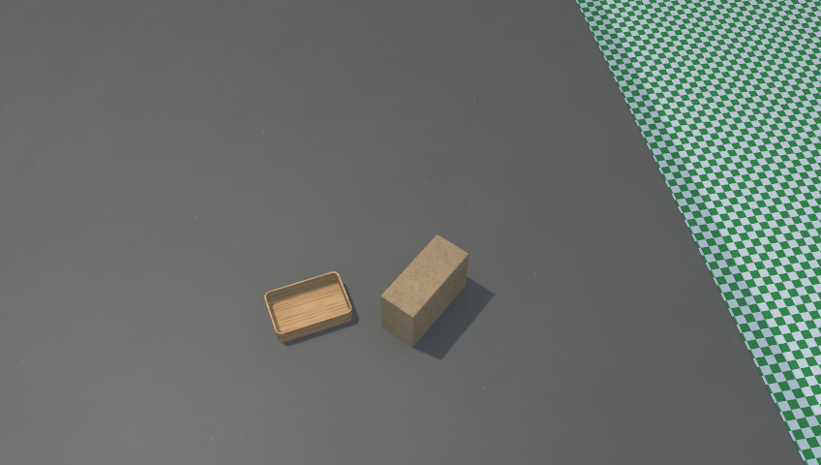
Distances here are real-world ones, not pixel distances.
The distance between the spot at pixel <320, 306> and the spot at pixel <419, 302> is 12 cm.
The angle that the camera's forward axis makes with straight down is 36 deg.
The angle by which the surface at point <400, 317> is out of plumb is 0 deg.
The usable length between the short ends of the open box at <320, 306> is 7 cm.
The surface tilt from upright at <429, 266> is 90 deg.
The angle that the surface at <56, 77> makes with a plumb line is 90 deg.
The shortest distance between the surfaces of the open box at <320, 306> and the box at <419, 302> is 3 cm.
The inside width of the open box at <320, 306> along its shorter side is 5 cm.
